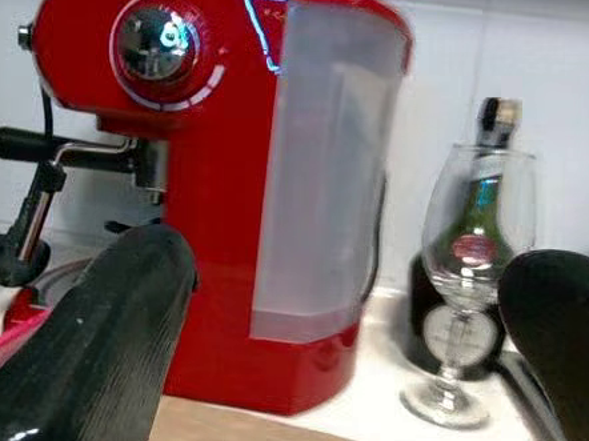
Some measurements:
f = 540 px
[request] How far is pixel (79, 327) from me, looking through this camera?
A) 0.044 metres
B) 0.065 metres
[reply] B) 0.065 metres
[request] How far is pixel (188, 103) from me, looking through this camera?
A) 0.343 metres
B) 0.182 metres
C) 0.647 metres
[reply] A) 0.343 metres
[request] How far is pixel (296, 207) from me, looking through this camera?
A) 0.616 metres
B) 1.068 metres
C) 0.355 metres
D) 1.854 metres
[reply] C) 0.355 metres
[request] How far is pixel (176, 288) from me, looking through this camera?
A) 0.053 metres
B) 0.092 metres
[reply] B) 0.092 metres
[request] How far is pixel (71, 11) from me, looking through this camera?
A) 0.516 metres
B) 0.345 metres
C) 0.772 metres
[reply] B) 0.345 metres
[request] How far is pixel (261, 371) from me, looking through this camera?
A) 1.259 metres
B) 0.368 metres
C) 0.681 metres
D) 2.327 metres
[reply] B) 0.368 metres
